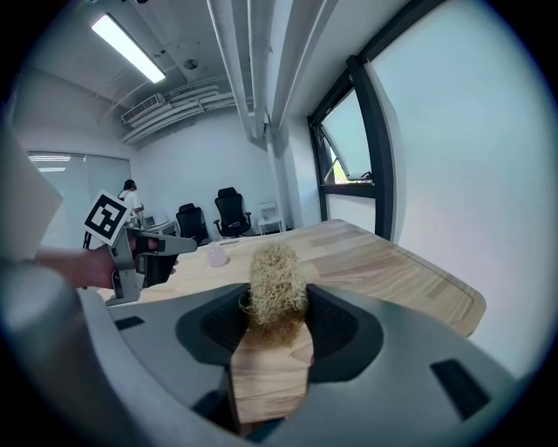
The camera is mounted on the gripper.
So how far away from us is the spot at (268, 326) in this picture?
7.2 cm

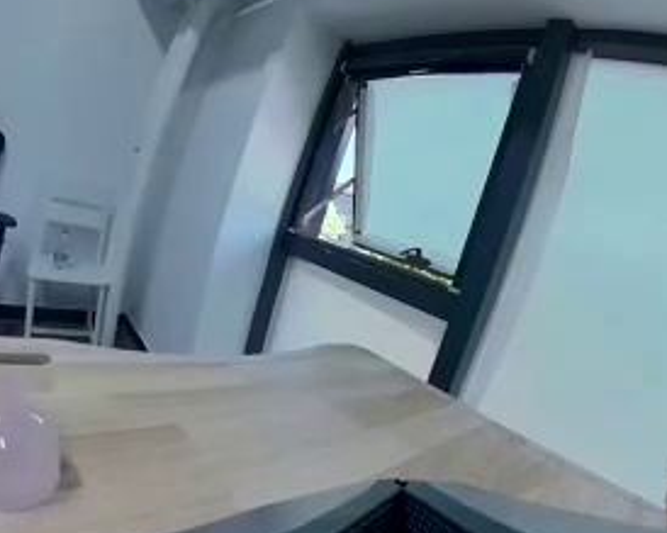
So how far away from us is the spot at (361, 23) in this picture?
135.1 cm

